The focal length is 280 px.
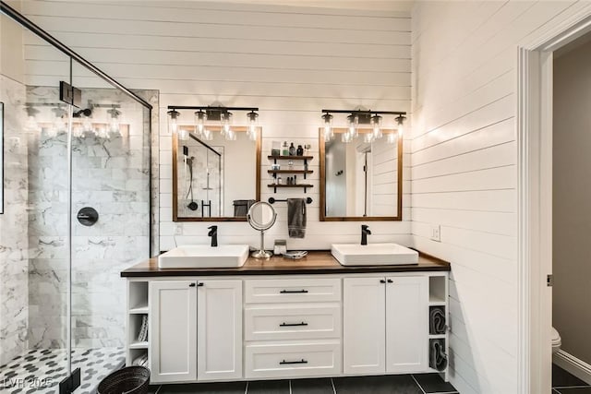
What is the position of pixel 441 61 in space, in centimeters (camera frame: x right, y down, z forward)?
(110, -102, 207)

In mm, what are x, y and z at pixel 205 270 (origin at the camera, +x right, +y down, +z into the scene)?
(-609, 499, 1862)

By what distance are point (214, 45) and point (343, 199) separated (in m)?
1.79

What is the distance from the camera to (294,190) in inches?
98.4

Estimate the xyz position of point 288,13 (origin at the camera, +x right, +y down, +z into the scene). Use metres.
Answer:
(-0.06, -1.65, 2.47)

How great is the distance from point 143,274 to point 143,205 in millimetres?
779

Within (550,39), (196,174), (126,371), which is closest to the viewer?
(550,39)

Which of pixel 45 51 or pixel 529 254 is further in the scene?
pixel 45 51

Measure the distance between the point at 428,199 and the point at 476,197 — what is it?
0.58m

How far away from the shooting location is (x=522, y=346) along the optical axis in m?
1.38

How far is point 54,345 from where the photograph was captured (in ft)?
6.36

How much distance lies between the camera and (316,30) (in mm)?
2490

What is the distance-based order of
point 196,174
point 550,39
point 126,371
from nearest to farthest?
point 550,39 → point 126,371 → point 196,174

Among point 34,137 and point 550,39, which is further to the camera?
point 34,137

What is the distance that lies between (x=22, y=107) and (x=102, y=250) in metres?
1.16

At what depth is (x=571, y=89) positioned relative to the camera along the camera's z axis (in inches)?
87.8

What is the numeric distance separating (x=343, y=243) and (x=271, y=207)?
2.48 ft

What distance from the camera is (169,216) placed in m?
2.43

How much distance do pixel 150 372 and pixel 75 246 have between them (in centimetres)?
105

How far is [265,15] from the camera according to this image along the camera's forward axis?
245cm

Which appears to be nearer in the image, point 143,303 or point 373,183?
point 143,303

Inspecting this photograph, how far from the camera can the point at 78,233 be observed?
6.75 ft

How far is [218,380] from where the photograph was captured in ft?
6.16
